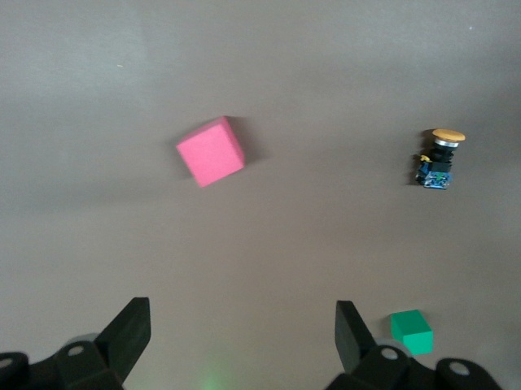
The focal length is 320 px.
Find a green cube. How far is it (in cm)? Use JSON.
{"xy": [411, 329], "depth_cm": 52.3}
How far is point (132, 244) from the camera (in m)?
0.48
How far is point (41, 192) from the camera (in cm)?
44.6
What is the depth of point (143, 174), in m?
0.44
